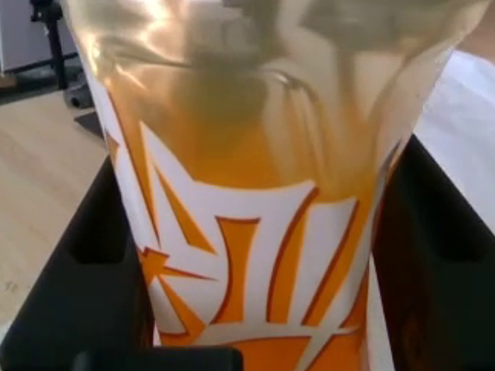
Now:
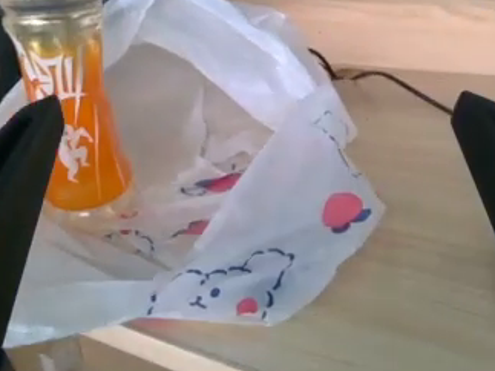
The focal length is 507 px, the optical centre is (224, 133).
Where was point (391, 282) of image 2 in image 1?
out of view
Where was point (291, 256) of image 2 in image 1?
out of view
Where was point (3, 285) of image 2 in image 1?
on the gripper
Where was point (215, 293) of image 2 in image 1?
out of view
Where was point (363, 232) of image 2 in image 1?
out of view
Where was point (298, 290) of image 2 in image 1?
out of view
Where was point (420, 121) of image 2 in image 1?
out of view
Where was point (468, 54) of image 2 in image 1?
out of view
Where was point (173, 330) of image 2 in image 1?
out of view
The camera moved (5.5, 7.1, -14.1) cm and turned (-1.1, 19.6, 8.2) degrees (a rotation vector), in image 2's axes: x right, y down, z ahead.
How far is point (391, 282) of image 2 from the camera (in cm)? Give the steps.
In image 1: out of view, so can't triangulate
Depth ≈ 30.6 cm
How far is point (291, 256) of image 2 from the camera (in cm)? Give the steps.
In image 1: out of view, so can't triangulate
Depth ≈ 28.9 cm
